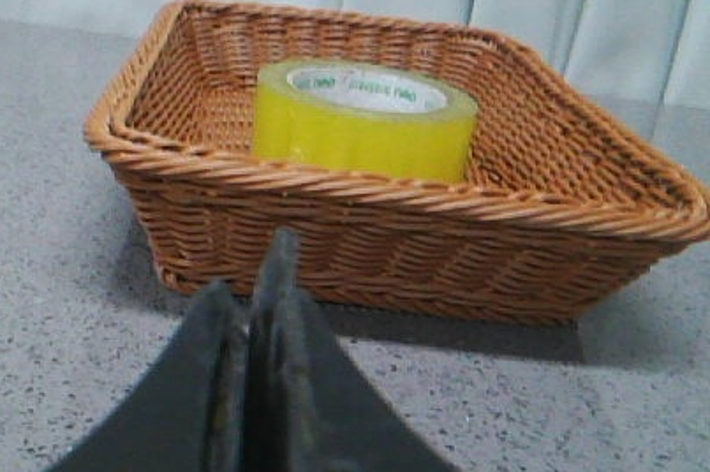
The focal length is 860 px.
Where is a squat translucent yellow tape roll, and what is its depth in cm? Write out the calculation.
Pixel: (335, 113)
Edges: (256, 103), (473, 132)
Size in pixels = √((473 − 256)² + (132 − 103)²) = 219 px
True size ≈ 10.4 cm
Distance = focal length × true size ÷ size in pixels = 860 × 10.4 ÷ 219 = 40.8 cm
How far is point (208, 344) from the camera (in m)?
0.099
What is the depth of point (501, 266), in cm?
31.9
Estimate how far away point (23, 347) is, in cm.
29.7
